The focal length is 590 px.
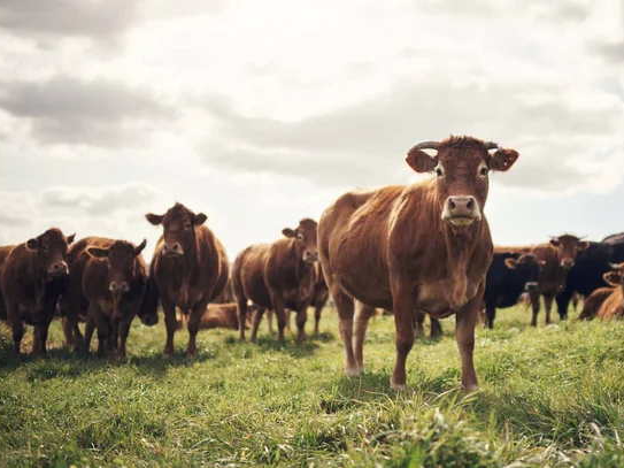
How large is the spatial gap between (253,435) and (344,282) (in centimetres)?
374

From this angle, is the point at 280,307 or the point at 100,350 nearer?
the point at 100,350

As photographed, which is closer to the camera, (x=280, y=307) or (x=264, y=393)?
(x=264, y=393)

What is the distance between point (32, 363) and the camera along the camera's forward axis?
31.5 ft

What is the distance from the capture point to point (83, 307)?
12829 millimetres

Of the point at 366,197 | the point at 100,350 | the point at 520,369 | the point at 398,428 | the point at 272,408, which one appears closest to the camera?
the point at 398,428

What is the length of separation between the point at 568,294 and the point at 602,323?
266 inches

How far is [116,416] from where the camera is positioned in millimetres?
5493

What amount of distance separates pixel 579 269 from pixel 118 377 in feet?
48.8

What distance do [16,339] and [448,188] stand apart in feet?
29.5

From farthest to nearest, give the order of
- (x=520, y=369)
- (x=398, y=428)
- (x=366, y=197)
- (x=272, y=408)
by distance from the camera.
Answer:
(x=366, y=197) → (x=520, y=369) → (x=272, y=408) → (x=398, y=428)

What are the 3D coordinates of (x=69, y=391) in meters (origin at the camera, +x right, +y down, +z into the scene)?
(-3.00, 1.95, 7.38)

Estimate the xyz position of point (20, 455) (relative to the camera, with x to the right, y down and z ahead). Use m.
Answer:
(-2.30, 1.75, 4.71)

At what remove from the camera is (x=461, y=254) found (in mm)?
6258

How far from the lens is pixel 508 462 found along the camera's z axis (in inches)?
147

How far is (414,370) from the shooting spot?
7993mm

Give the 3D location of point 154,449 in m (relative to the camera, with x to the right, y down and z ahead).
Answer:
(-1.25, 1.70, 4.72)

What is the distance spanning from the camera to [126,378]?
8.29 m

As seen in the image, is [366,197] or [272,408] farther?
[366,197]

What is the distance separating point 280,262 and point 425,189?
837 cm

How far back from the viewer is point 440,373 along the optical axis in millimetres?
7738

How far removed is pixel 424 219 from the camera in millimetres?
6529

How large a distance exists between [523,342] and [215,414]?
5.84 meters
